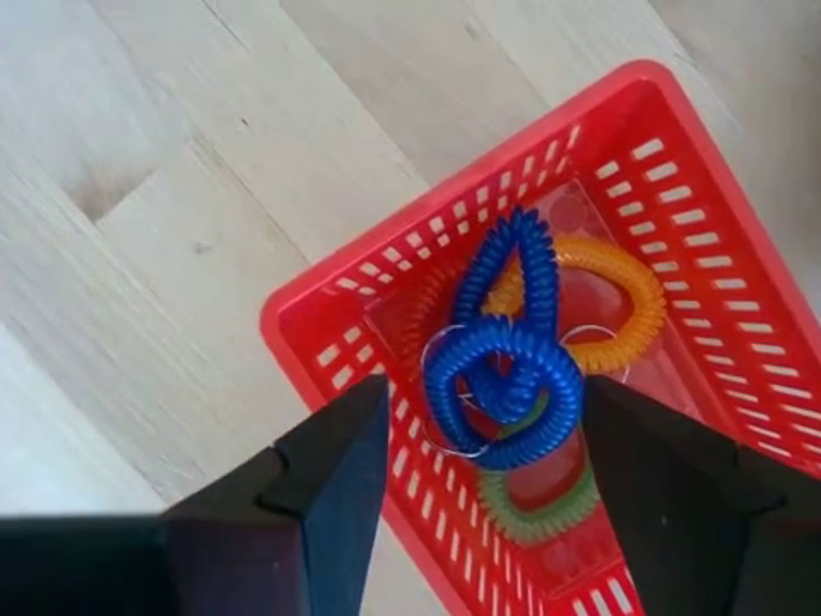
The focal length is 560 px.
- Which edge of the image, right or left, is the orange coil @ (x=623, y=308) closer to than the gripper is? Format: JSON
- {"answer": "right"}
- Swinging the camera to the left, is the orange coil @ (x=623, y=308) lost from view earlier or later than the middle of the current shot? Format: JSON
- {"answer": "earlier"}
